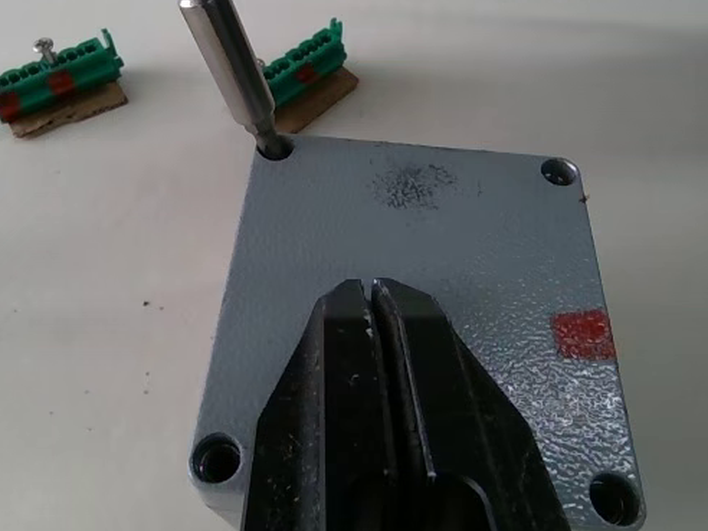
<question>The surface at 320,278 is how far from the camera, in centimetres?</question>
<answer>roughly 10.6 centimetres</answer>
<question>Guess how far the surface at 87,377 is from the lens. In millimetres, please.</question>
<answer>roughly 151 millimetres</answer>
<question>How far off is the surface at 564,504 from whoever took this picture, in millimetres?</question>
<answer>roughly 91 millimetres</answer>
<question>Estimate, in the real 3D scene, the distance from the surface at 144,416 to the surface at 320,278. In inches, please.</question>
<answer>roughly 2.9 inches</answer>
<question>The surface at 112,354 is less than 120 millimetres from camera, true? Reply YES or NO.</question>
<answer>NO</answer>
